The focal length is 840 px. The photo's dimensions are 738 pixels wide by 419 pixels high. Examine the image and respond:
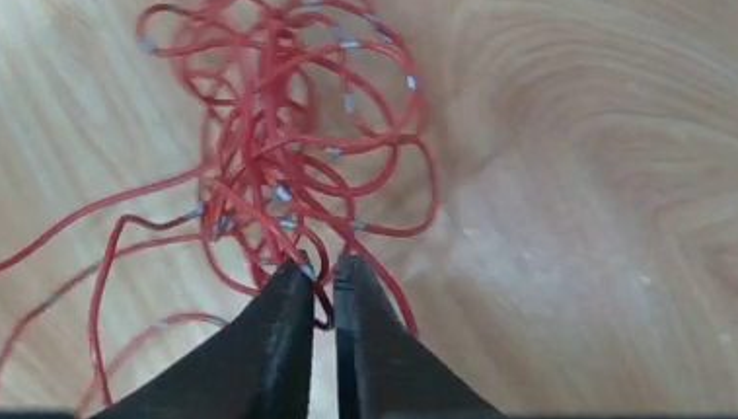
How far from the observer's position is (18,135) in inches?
8.81

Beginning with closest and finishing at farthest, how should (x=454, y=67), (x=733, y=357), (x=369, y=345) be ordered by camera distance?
(x=369, y=345)
(x=733, y=357)
(x=454, y=67)

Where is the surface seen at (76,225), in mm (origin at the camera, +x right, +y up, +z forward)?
(-74, -4, 212)

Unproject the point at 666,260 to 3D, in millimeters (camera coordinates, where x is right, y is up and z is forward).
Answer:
(55, -9, 157)

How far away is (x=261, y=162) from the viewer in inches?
6.91

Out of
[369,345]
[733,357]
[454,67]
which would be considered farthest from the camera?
[454,67]

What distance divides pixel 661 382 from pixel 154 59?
0.139 m

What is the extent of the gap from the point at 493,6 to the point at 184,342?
0.337 ft

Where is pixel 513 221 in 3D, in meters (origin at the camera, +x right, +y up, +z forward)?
(0.029, -0.002, 0.169)

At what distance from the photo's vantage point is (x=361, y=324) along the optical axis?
0.107 meters

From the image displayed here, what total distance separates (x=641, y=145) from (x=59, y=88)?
14.9cm

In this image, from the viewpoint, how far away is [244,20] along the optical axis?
0.659 feet

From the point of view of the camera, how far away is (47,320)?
211 mm

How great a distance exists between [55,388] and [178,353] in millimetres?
37

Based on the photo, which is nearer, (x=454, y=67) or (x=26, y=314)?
(x=454, y=67)

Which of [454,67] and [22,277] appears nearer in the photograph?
[454,67]

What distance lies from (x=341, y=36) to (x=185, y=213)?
0.056 metres

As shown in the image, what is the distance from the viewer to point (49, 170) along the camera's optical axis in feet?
0.715

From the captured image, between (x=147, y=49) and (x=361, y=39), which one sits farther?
(x=147, y=49)

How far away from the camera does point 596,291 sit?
161 millimetres

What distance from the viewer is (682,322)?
154mm

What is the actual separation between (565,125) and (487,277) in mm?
34

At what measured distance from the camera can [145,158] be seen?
0.207 meters
